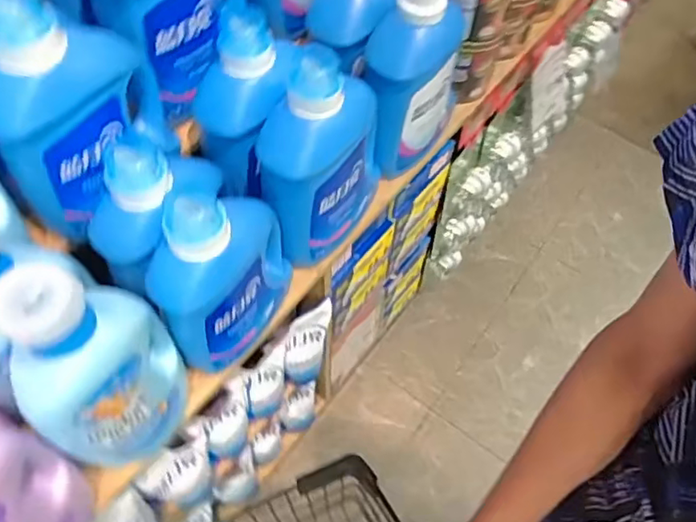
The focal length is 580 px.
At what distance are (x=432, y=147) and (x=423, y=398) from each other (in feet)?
2.38

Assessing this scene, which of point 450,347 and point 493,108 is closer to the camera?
point 493,108

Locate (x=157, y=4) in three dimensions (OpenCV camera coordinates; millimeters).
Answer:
(-208, -281, 648)

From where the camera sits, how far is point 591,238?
1712mm

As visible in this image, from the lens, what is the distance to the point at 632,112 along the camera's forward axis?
205.1 centimetres

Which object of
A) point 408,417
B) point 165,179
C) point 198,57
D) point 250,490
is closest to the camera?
point 165,179

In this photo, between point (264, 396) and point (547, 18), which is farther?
point (547, 18)

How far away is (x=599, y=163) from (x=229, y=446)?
1542 millimetres

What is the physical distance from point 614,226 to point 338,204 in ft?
4.28

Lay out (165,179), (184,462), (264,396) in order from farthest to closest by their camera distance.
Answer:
(264,396)
(184,462)
(165,179)

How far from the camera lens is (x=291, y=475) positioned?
4.298ft

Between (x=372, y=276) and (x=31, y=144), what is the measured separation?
62.9 cm

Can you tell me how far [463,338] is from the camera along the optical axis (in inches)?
60.92

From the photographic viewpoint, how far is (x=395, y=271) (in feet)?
3.86

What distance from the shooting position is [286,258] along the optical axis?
0.76 meters

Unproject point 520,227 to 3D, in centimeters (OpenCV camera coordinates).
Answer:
(50.9, -9.8, 168.6)

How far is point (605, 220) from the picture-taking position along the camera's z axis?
5.766ft

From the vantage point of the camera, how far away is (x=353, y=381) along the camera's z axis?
4.742ft

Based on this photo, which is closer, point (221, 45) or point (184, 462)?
point (221, 45)

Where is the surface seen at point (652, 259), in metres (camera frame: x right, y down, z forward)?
(0.916, -0.004, 1.702)

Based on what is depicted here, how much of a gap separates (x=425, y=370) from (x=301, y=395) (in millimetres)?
403

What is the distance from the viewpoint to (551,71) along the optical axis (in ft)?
3.99

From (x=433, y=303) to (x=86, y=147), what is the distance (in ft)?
3.73
